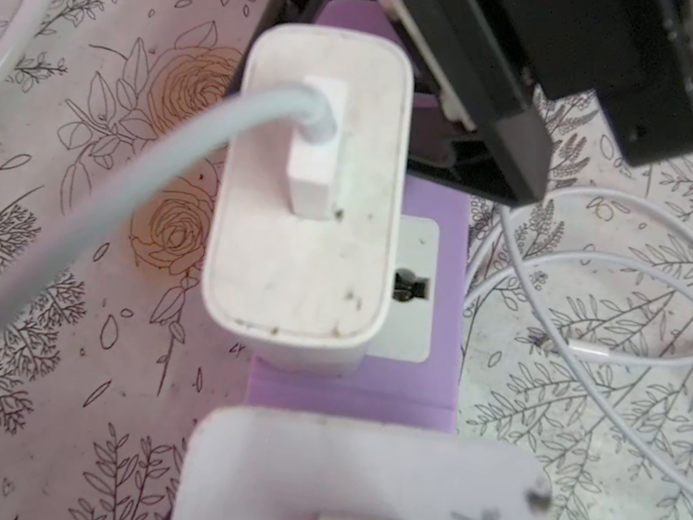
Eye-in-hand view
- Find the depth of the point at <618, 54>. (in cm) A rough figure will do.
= 8
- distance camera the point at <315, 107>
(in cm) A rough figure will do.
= 7
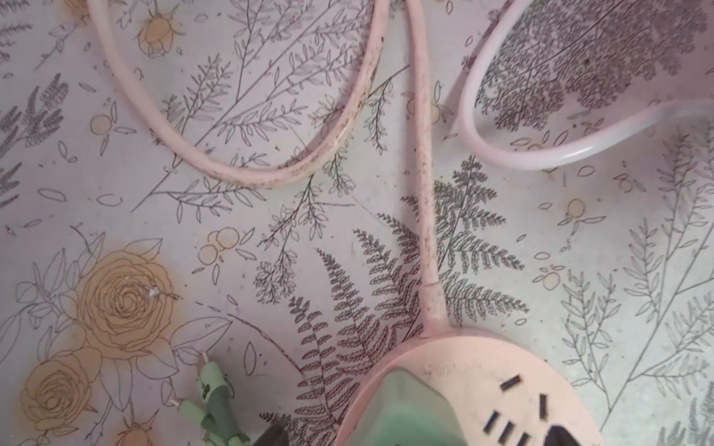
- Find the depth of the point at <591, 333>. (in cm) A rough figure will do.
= 16
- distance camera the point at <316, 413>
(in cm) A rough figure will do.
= 17
